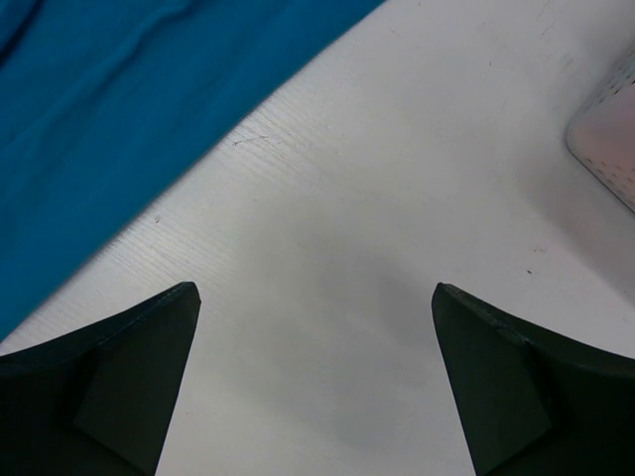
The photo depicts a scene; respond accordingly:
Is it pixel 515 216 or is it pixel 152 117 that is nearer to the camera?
pixel 152 117

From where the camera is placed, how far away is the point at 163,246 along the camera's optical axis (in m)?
0.24

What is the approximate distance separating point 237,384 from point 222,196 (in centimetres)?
12.5

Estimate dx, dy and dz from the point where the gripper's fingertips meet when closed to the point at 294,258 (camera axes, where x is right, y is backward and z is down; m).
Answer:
(-0.013, -0.105, -0.007)

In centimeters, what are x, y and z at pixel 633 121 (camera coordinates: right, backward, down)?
(15.7, -19.0, -5.7)

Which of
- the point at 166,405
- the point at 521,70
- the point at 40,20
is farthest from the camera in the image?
the point at 521,70

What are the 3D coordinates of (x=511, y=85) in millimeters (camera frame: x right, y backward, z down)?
(129, -253, -98)

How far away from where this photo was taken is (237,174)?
24.4 centimetres

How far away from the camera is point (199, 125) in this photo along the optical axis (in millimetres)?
234

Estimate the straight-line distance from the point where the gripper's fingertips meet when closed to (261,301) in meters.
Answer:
0.11

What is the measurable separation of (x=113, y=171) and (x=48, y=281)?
0.263 ft

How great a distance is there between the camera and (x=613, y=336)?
28.3 centimetres

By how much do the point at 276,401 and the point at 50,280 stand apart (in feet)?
0.54

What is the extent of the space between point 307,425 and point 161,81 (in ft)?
0.79

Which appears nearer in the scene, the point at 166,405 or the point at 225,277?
the point at 166,405

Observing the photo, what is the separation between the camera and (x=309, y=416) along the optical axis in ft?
0.88

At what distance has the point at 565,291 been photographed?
0.28 m

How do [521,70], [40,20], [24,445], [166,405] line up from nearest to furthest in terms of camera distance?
[24,445] → [166,405] → [40,20] → [521,70]

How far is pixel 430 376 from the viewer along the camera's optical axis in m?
0.27

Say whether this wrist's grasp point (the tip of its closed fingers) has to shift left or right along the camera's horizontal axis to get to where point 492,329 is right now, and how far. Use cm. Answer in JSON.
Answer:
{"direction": "right", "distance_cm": 4.4}

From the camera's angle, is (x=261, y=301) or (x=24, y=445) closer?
(x=24, y=445)

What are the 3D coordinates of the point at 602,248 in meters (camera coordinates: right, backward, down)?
(0.205, -0.274, 0.009)

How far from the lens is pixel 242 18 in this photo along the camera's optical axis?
229 millimetres

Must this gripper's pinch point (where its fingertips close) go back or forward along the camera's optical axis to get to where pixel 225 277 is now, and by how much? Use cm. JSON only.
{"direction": "forward", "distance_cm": 10.2}

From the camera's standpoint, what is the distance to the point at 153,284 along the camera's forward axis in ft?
0.81

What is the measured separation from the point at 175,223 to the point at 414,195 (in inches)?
6.06

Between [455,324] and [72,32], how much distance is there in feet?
0.83
